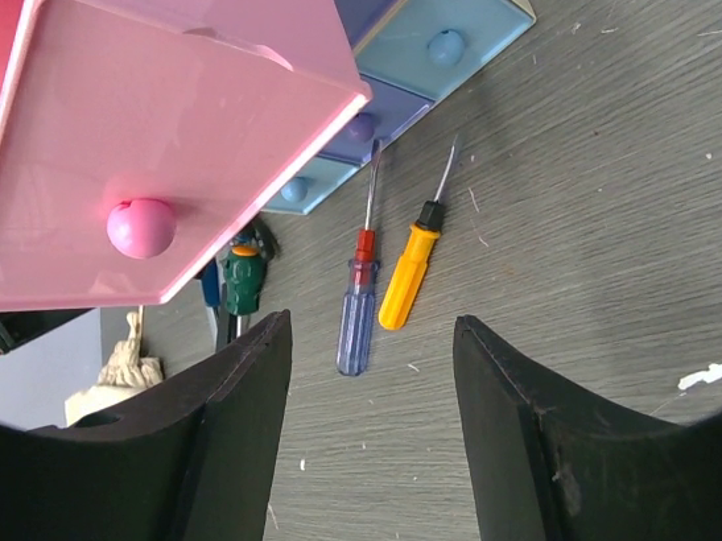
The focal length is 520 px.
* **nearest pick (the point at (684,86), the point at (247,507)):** The point at (247,507)
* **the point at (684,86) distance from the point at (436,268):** 0.161 m
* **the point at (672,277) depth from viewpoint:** 0.223 m
